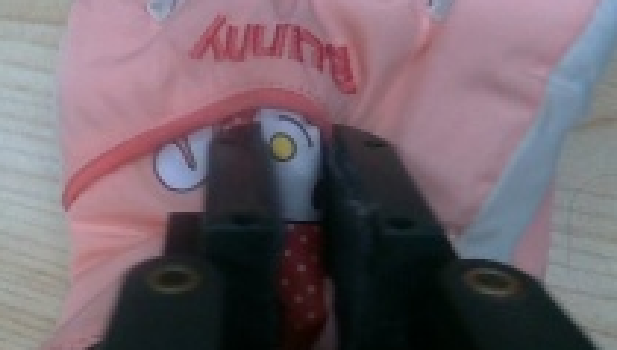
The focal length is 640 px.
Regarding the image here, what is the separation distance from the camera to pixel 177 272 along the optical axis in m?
0.072

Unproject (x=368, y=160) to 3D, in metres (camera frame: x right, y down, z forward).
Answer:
(0.008, -0.002, 0.095)

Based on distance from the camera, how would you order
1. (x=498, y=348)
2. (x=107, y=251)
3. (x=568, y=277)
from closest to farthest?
(x=498, y=348) < (x=107, y=251) < (x=568, y=277)

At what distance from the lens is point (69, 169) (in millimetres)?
109

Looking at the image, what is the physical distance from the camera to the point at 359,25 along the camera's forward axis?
4.59 inches

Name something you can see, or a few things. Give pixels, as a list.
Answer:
- pink glove (315,77)

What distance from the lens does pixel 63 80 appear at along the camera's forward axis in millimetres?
115

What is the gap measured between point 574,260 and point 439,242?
0.234 ft

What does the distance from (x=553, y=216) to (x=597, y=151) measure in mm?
20

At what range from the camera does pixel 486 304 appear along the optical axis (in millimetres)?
69

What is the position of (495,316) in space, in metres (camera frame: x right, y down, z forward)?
(0.018, 0.014, 0.068)

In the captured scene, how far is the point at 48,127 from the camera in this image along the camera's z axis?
13.3cm

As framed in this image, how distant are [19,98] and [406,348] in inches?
3.95

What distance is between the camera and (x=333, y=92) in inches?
4.51

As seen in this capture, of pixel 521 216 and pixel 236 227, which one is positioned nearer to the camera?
pixel 236 227

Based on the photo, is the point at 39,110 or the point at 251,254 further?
the point at 39,110

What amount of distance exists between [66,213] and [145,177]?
0.064ft

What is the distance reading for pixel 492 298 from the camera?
71 millimetres
